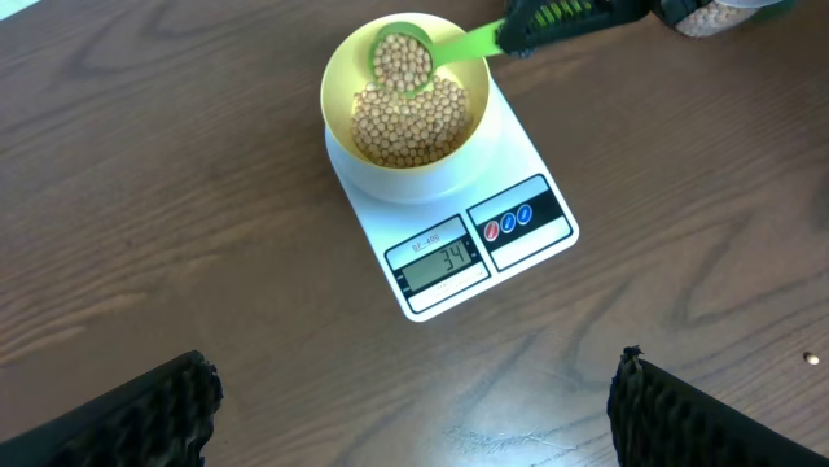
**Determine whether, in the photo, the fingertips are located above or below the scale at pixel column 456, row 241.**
below

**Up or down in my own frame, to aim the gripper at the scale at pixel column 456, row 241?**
down

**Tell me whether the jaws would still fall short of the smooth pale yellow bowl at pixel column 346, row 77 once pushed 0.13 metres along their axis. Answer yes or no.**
yes

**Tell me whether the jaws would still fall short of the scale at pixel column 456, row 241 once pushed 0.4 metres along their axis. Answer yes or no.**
no

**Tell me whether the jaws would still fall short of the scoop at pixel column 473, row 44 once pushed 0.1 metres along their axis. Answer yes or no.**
yes

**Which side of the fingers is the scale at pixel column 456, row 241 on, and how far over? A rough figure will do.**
3 centimetres to the right

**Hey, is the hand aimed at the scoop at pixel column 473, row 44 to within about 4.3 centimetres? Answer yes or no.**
no

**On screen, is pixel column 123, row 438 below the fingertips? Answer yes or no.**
yes

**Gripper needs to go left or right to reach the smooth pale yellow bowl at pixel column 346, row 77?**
left

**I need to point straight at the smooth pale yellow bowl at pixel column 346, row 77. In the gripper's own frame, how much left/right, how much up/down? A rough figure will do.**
5 centimetres to the left, 4 centimetres up

